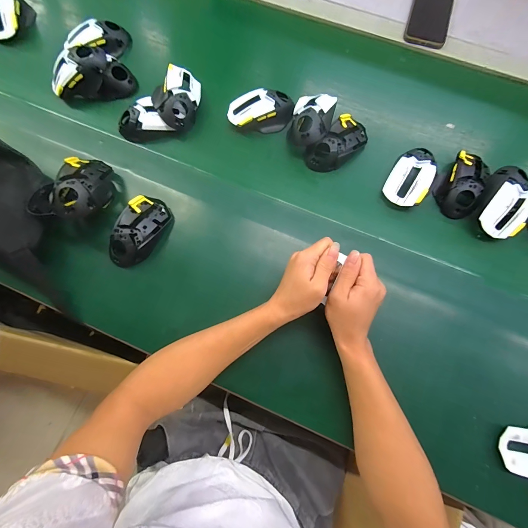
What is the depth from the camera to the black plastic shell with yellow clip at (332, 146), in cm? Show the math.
Opposite edges: (360, 123), (313, 170)
Actual span across the line of sight ≈ 11.5 cm
Apparent span = √((360 − 313)² + (170 − 123)²) = 66 px
Focal length ≈ 280 px
Distance from the camera = focal length × actual span / apparent span = 280 × 11.5 / 66 = 48.8 cm
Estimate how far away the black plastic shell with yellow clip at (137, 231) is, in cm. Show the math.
Opposite edges: (159, 199), (117, 266)
Actual span across the line of sight ≈ 12.6 cm
Apparent span = √((159 − 117)² + (266 − 199)²) = 79 px
Distance from the camera = focal length × actual span / apparent span = 280 × 12.6 / 79 = 44.7 cm
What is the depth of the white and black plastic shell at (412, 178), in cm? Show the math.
Opposite edges: (426, 149), (395, 206)
Actual span across the line of sight ≈ 10.7 cm
Apparent span = √((426 − 395)² + (206 − 149)²) = 65 px
Distance from the camera = focal length × actual span / apparent span = 280 × 10.7 / 65 = 46.1 cm
